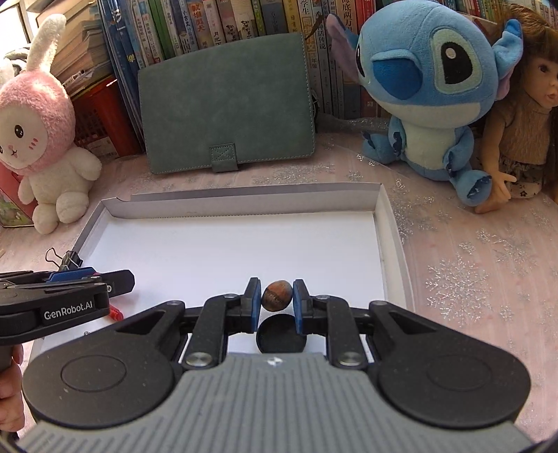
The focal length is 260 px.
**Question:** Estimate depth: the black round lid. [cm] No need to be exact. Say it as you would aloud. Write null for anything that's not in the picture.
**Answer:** Sixteen centimetres.

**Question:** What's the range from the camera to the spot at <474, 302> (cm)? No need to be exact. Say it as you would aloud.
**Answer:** Sixteen centimetres.

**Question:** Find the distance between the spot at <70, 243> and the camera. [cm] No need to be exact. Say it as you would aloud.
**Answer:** Twenty-six centimetres.

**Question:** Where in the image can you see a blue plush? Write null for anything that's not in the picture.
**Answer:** <425, 91>

